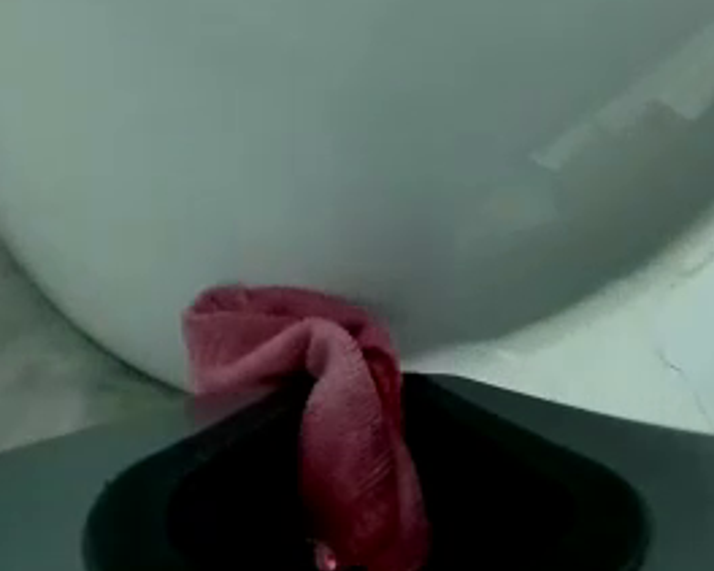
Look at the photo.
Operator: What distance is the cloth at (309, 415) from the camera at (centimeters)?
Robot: Maybe 10.4cm.
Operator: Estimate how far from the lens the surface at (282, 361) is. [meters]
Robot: Around 0.113m.
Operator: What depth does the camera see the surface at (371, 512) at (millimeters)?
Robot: It's about 96mm away.
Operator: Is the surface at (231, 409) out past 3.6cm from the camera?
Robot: Yep.
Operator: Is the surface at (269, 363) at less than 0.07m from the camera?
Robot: Nope.
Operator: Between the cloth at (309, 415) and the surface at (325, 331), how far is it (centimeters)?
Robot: Looks like 2.1cm.
